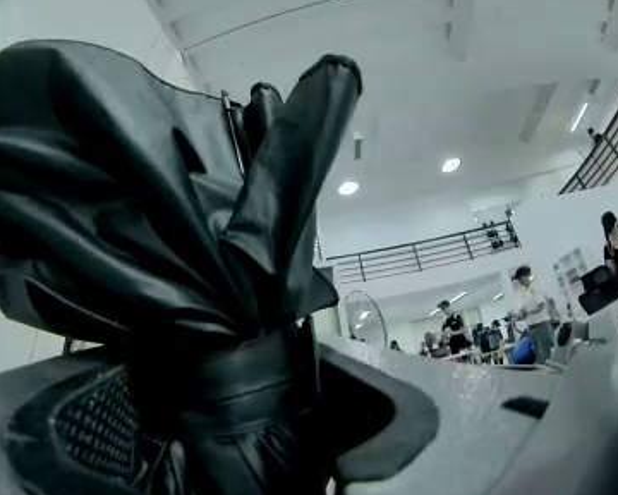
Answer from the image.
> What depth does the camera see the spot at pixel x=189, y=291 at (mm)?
Roughly 59 mm.
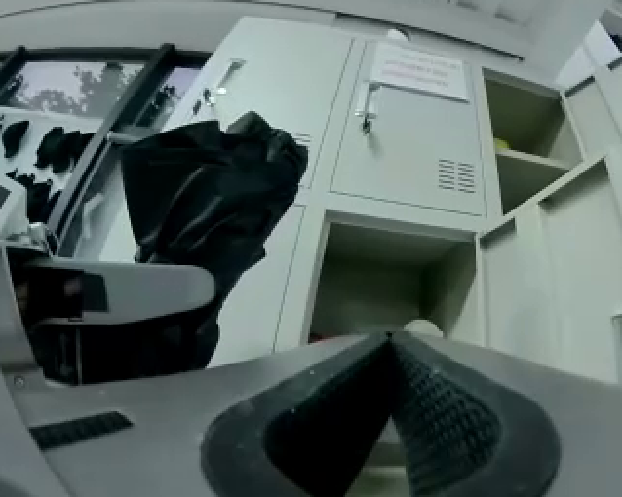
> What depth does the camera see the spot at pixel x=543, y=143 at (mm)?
Roughly 647 mm.
